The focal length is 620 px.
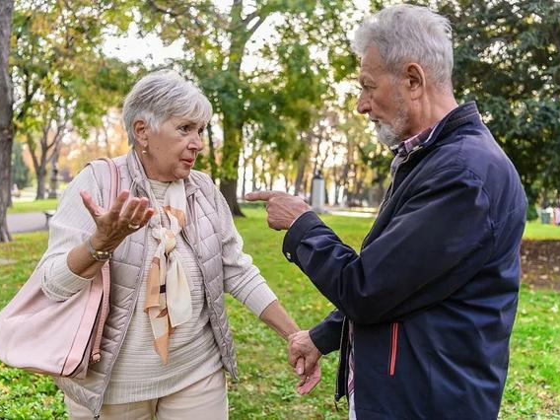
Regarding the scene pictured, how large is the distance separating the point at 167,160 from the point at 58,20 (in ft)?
48.0

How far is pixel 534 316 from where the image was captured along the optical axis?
778 centimetres

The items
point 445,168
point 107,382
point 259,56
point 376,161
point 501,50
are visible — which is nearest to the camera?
point 445,168

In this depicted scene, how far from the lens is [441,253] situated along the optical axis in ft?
5.53

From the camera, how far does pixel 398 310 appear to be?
5.82ft

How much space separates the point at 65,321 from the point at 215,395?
752 millimetres

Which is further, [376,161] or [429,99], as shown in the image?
[376,161]

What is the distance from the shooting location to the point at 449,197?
1.69 metres

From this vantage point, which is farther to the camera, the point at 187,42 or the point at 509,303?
the point at 187,42

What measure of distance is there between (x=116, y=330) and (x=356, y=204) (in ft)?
166

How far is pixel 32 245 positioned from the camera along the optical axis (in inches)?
547

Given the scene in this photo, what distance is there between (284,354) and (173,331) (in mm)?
3929

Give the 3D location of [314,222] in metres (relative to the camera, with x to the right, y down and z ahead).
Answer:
(0.11, 0.04, 1.98)

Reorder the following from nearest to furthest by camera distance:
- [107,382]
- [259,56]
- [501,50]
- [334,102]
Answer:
[107,382]
[501,50]
[259,56]
[334,102]

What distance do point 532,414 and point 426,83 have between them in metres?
3.86

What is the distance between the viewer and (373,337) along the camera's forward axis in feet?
6.09

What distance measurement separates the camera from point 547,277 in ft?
35.1

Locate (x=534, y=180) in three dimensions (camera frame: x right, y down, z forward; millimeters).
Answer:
(5822, -664, 14126)

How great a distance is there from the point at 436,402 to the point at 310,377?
1.08m

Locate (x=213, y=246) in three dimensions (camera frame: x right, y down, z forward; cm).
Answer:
(-29, 16, 266)

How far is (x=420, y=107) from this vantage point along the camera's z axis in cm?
196

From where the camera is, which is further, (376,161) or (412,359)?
(376,161)

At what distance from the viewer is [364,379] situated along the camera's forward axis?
1860 millimetres
